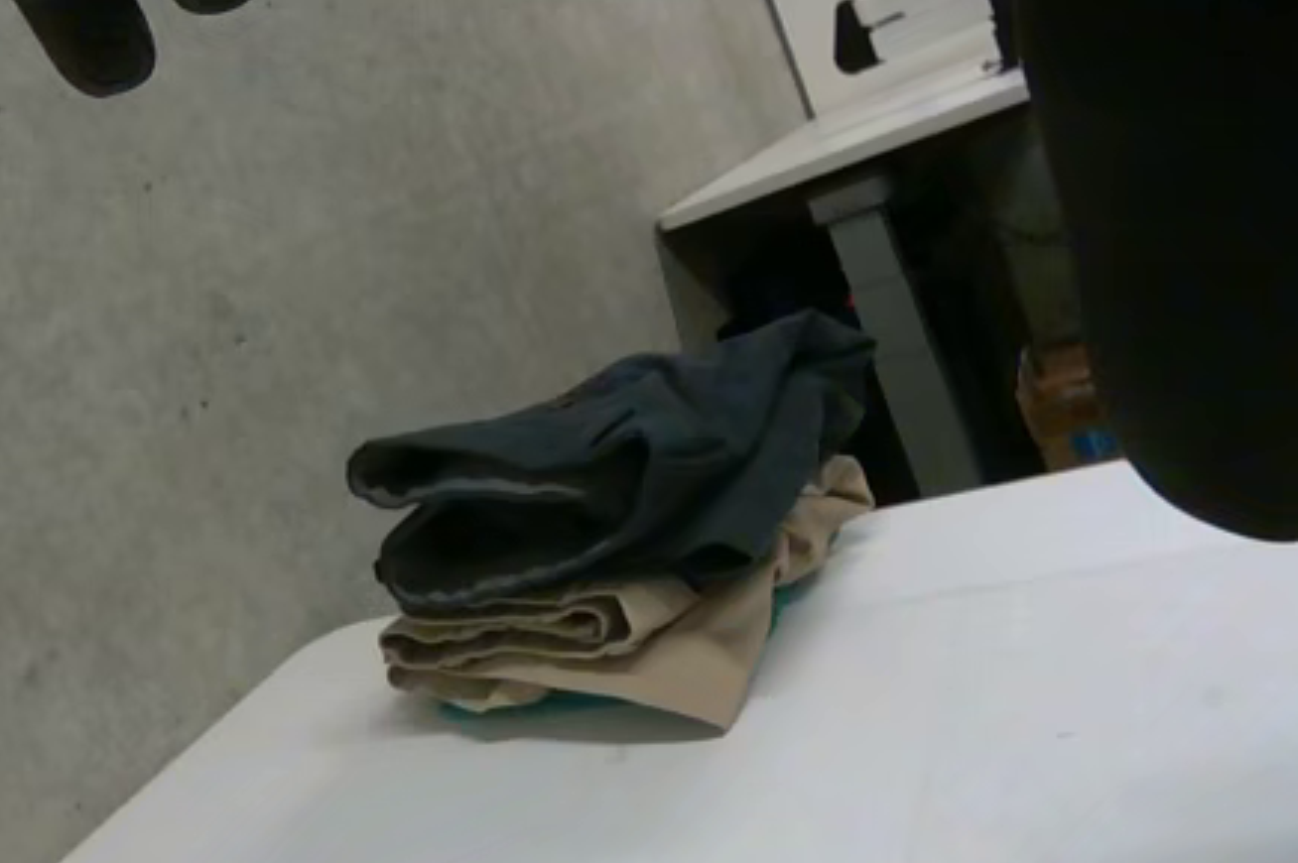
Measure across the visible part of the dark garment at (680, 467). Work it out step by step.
Actual span ≈ 26.3 cm
Endpoints: (386, 543), (859, 421)
Span in pixels = √((859 − 386)² + (543 − 421)²) = 488 px
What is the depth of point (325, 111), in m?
1.158
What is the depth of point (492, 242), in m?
1.362
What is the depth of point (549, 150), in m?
1.543
